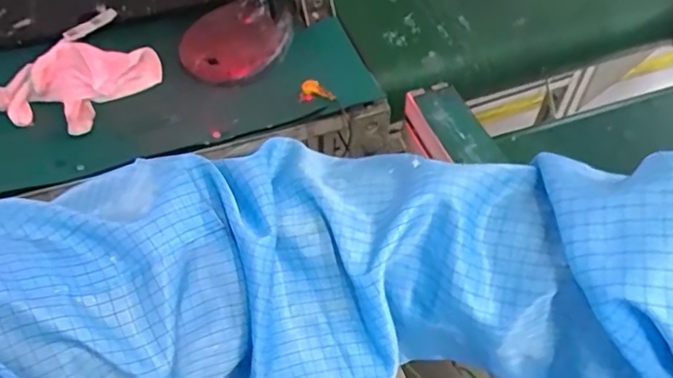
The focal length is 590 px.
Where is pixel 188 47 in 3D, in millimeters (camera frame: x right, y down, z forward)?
(-156, -149, 613)

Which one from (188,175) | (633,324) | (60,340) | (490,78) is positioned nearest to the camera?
(633,324)

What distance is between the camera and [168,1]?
0.66 meters

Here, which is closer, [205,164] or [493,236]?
[493,236]

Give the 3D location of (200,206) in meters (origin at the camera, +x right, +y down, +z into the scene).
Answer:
(-0.059, 0.007, 0.253)

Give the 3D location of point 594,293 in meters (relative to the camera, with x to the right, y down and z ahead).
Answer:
(0.080, 0.033, 0.190)

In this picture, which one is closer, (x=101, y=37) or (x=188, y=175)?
(x=188, y=175)

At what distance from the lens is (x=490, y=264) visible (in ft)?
0.77

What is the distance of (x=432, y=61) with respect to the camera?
0.63 m

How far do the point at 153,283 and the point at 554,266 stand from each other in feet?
0.50

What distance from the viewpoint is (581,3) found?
706mm

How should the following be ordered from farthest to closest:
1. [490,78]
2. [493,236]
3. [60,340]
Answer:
[490,78] → [493,236] → [60,340]

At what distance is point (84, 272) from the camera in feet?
0.76

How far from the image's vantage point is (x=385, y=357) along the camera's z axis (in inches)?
10.05

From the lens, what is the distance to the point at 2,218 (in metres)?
0.24

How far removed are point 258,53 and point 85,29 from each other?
193mm

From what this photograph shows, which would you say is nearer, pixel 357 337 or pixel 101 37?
pixel 357 337

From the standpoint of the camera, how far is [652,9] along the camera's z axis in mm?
691

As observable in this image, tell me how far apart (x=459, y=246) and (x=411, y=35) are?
1.522 ft

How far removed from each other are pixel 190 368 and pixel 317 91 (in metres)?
0.37

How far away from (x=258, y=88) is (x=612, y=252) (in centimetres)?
45.1

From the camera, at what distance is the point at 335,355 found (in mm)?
268

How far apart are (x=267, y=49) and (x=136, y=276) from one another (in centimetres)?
41.1
